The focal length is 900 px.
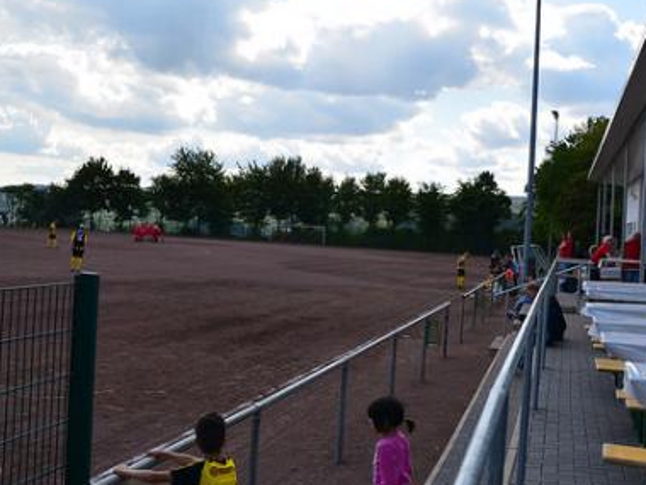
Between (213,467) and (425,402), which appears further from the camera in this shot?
(425,402)

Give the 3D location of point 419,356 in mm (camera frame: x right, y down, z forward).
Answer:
(1608, 1903, 15060)

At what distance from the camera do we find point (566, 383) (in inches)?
399

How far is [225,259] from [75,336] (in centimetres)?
3860

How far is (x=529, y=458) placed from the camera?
6453 mm

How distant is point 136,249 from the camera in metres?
48.2

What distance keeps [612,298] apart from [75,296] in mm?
10032

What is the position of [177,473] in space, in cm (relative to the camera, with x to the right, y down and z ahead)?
(-72, 114, 454)

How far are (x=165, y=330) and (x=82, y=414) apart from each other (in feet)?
39.9

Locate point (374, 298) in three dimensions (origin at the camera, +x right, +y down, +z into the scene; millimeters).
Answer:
(1475, 1590, 25548)

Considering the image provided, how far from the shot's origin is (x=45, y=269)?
2851 centimetres

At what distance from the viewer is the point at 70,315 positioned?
13.1ft

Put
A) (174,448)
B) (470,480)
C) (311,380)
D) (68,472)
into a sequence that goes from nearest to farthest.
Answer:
(470,480) → (68,472) → (174,448) → (311,380)

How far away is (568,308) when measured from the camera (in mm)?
21597

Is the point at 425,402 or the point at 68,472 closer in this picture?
the point at 68,472

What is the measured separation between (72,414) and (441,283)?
3134 centimetres

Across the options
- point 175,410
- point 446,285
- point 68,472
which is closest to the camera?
point 68,472

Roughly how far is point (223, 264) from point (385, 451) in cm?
3281

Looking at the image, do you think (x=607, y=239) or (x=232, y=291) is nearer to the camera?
(x=607, y=239)

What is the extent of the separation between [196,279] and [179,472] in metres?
23.8

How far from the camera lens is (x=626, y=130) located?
16646 mm

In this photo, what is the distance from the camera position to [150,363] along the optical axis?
12594mm

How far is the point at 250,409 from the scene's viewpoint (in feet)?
18.2
